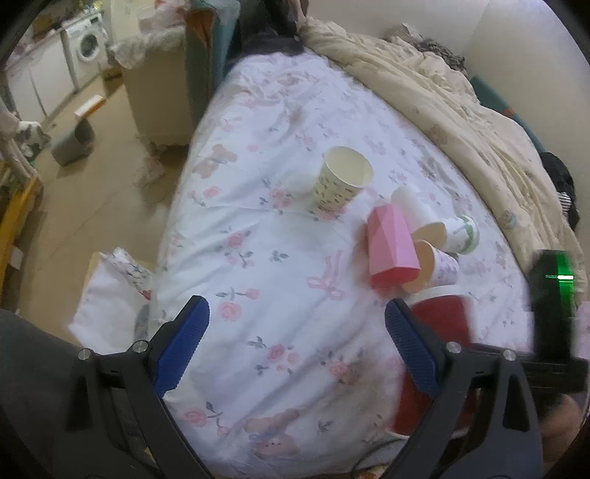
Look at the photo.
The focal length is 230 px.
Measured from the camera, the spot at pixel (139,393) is 0.043 meters away.
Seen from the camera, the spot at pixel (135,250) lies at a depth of 0.687 meters.
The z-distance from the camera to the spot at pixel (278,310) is 0.228 meters.
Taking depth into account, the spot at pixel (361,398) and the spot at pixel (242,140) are 0.381 meters apart.
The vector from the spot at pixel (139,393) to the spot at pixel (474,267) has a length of 0.484 meters.
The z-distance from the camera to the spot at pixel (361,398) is 0.197 meters.
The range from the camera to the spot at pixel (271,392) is 0.179 meters.
